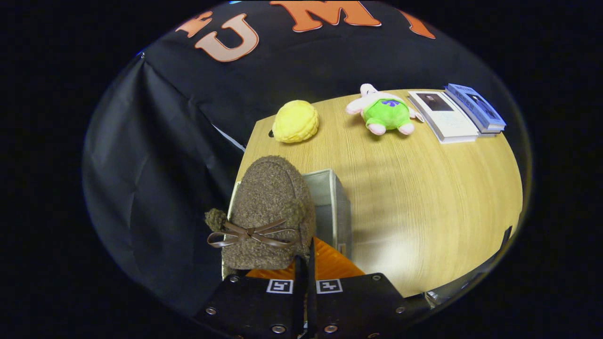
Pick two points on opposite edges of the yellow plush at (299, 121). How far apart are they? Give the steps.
True span ≈ 14.0 cm
Edge pixels: (273, 121), (319, 121)
Span in the image = 319 - 273 = 46 px
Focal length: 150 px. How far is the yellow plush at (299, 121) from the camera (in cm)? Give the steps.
Distance from the camera = focal length · true span / span in the image = 150 · 14.0 / 46 = 45.7 cm
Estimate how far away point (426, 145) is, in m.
0.323
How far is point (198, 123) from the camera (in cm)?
66.7
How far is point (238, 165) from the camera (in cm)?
93.7
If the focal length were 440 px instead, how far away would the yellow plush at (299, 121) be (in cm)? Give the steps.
Distance from the camera = focal length · true span / span in the image = 440 · 14.0 / 46 = 133.9 cm
